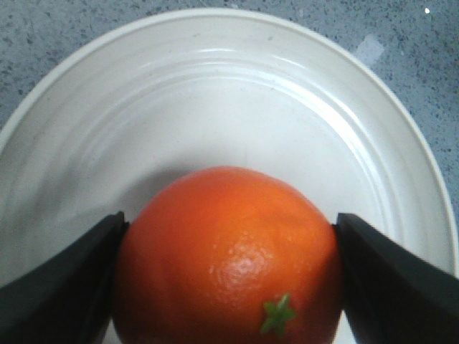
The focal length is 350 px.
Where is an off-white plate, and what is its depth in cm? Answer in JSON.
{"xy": [181, 92], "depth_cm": 16.3}
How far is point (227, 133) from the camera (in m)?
0.168
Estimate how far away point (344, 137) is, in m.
0.185
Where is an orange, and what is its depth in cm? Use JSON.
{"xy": [228, 243], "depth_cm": 8.7}
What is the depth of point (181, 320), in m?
0.083
